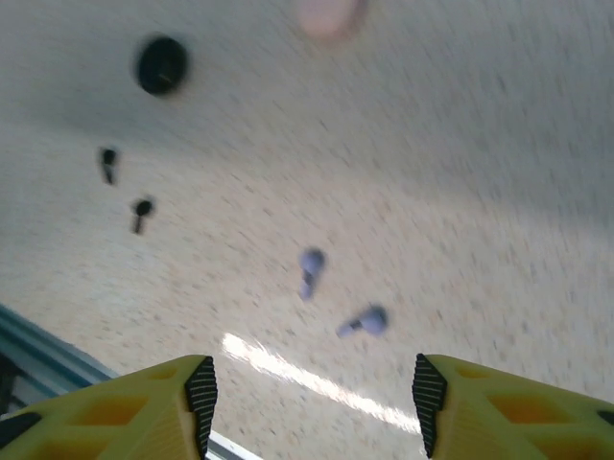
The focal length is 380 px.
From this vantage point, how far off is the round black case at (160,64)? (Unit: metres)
0.303 meters

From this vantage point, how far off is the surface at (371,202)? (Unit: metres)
0.251 meters

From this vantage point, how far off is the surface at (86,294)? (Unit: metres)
0.352 meters

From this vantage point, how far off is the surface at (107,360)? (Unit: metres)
0.338 meters

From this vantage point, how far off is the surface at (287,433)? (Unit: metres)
0.267 meters

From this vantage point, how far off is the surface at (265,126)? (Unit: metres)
0.285 meters

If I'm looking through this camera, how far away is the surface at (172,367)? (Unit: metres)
0.081 meters

